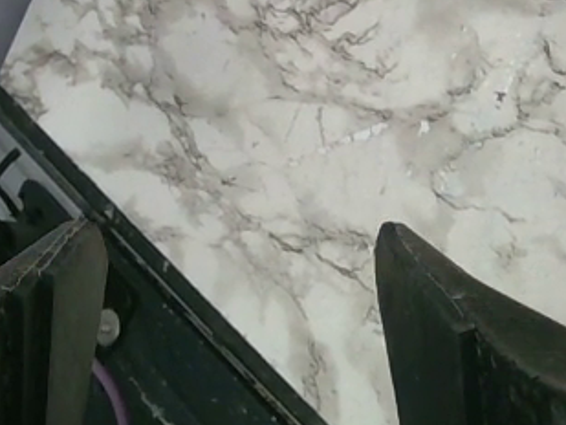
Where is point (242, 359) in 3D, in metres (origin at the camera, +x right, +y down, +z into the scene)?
(-0.027, 0.095, 0.479)

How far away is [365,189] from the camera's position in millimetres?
433

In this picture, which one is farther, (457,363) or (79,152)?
(79,152)

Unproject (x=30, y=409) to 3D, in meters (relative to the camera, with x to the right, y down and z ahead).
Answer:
(-0.036, 0.028, 0.104)

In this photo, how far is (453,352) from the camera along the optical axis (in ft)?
0.291

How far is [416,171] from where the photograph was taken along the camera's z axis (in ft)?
1.353

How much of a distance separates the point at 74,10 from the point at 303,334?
0.403 meters

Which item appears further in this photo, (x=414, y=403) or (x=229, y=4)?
(x=229, y=4)

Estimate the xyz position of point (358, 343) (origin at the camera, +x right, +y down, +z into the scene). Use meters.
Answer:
(0.043, 0.074, 0.423)

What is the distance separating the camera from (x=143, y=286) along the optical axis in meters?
0.550

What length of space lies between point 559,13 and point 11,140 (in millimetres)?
529

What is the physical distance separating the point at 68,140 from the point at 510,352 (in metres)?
0.606

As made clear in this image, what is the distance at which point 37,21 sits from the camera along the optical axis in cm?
70.4

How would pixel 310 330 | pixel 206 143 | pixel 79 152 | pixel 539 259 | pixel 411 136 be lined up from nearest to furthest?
pixel 539 259
pixel 411 136
pixel 310 330
pixel 206 143
pixel 79 152

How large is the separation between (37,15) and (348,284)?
46.5 cm

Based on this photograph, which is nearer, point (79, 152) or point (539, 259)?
point (539, 259)

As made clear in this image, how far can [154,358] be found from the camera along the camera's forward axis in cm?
53.0

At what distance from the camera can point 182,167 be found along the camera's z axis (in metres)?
0.539

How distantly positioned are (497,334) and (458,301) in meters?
0.012

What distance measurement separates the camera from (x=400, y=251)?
12.3 centimetres

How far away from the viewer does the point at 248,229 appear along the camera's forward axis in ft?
1.604

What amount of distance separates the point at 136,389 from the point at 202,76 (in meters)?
0.237

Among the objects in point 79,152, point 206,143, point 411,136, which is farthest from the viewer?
point 79,152
